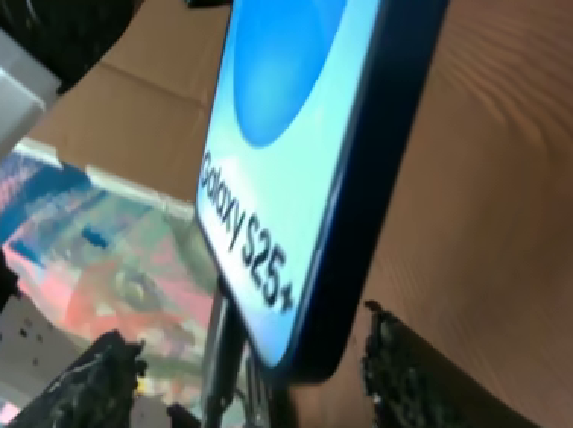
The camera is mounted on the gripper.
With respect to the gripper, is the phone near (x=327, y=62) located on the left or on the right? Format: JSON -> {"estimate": "right"}
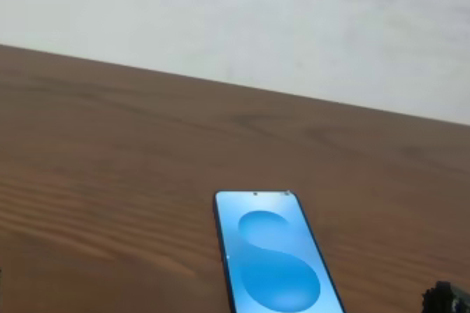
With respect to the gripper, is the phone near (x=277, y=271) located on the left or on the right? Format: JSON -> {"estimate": "right"}
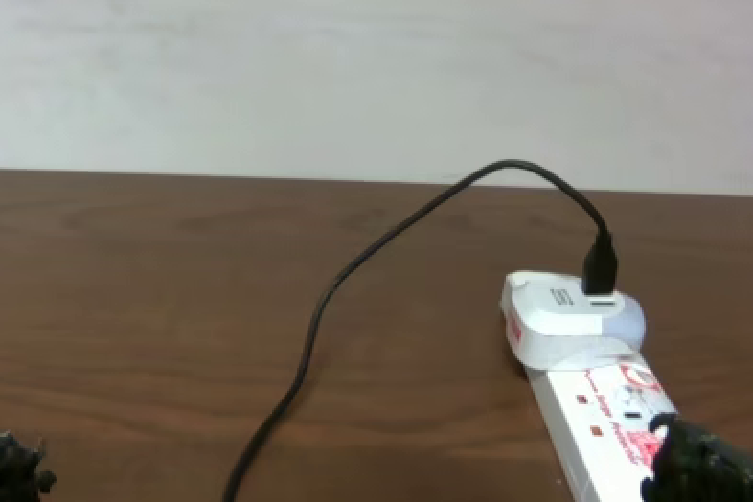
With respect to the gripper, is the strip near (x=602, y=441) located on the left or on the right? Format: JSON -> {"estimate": "right"}
